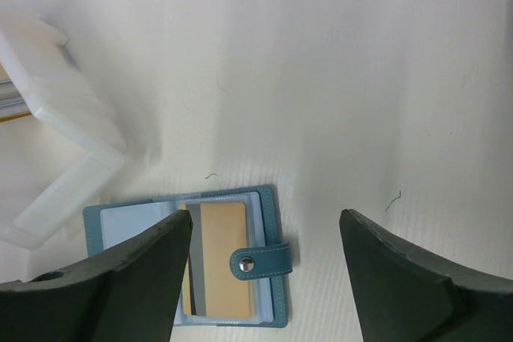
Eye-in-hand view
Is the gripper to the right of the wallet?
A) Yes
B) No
A
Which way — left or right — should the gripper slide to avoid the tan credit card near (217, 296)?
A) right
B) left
A
